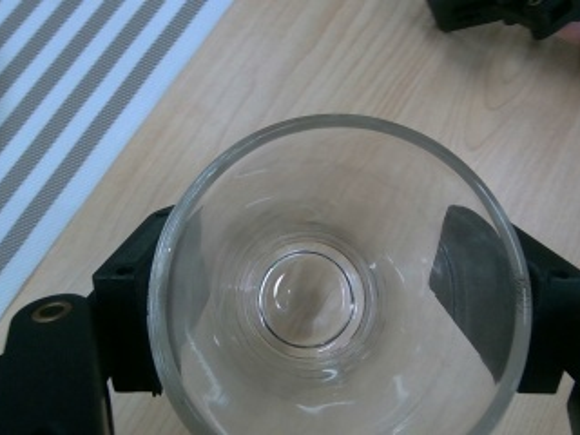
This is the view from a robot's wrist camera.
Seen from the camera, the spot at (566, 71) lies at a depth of 241 mm.
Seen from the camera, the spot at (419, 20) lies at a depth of 248 mm.
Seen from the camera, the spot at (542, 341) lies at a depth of 74 mm.
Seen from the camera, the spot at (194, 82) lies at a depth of 235 mm.
